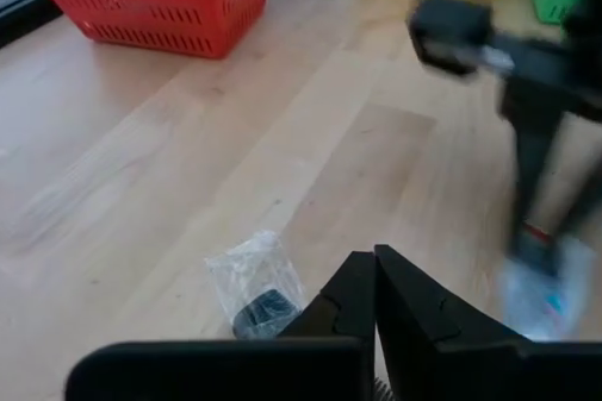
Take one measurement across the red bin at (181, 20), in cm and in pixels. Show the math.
Actual size ≈ 14.4 cm
Edge pixels: (68, 15), (259, 15)
Size in the image = 259 − 68 = 191 px
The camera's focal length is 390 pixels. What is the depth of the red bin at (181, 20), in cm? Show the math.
Distance from the camera = focal length × actual size ÷ size in the image = 390 × 14.4 ÷ 191 = 29.4 cm
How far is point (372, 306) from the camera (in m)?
0.070
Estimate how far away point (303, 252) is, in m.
0.191
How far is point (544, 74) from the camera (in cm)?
15.6
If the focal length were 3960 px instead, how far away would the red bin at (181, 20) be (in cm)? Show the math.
Distance from the camera = focal length × actual size ÷ size in the image = 3960 × 14.4 ÷ 191 = 298.6 cm
